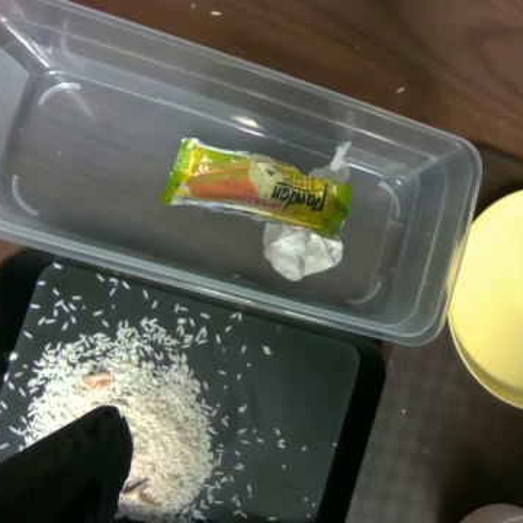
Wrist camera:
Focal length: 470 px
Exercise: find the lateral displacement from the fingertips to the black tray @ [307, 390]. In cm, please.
1.9 cm left.
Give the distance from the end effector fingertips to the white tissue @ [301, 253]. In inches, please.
Roughly 9.9 in.
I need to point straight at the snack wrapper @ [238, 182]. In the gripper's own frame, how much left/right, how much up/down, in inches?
2.6 in left / 1.0 in down.
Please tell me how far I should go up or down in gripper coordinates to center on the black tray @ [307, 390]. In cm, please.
18.4 cm down.
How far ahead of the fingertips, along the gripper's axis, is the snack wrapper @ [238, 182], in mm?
Roughly 259 mm.
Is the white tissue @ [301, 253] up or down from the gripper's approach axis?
Down.
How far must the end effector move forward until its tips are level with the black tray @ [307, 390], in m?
Roughly 0.222 m.
